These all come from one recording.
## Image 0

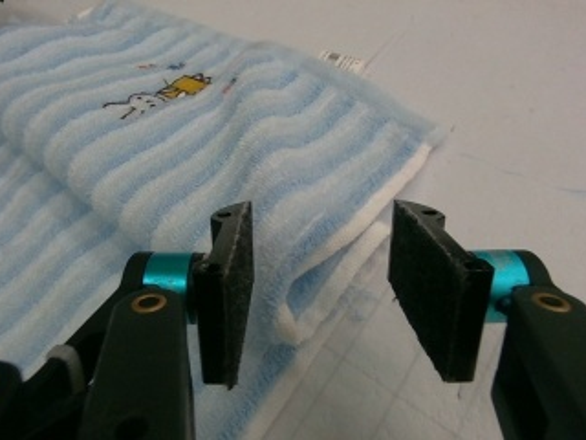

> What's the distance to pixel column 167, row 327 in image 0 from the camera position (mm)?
about 62 mm
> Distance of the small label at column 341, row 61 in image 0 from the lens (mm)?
about 225 mm
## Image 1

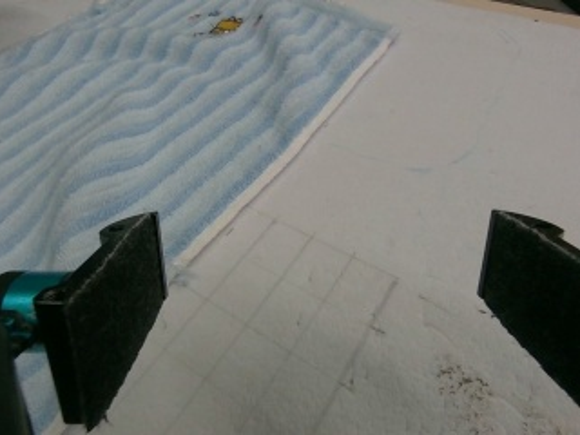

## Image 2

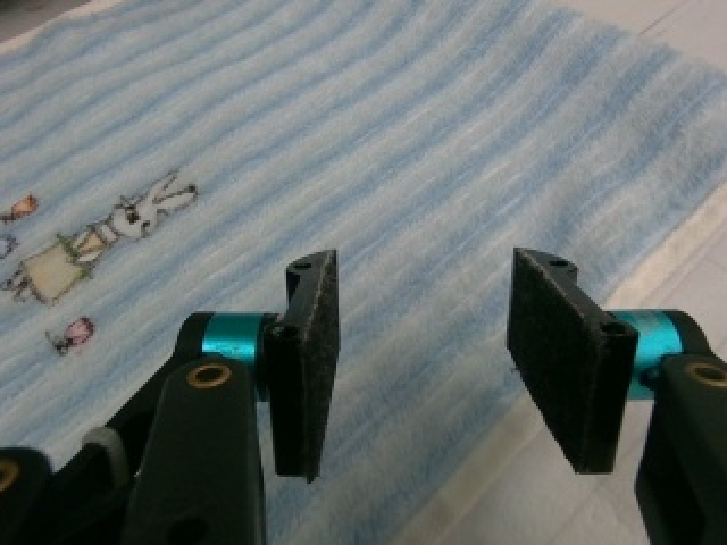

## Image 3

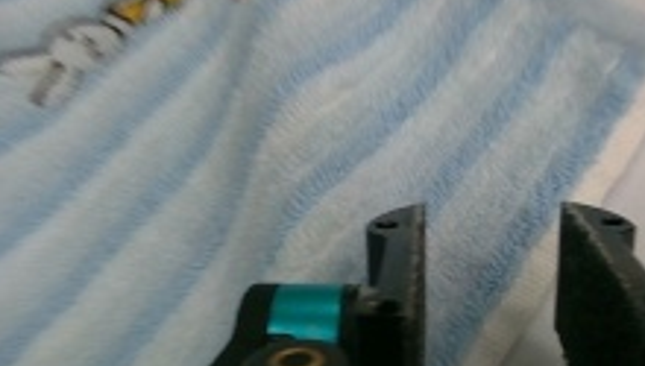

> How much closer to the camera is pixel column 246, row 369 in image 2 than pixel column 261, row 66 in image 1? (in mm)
198 mm
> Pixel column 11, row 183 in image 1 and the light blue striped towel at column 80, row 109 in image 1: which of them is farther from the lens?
the light blue striped towel at column 80, row 109 in image 1
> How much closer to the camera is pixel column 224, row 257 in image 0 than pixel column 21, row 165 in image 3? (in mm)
70 mm
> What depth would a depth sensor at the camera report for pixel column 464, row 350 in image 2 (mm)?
about 130 mm
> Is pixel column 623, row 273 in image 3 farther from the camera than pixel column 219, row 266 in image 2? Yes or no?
no
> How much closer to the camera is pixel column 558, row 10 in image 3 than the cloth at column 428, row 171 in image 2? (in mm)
23 mm
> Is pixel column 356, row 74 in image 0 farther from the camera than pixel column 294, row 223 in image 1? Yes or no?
yes
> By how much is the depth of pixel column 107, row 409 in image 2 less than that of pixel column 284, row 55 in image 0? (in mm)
83 mm
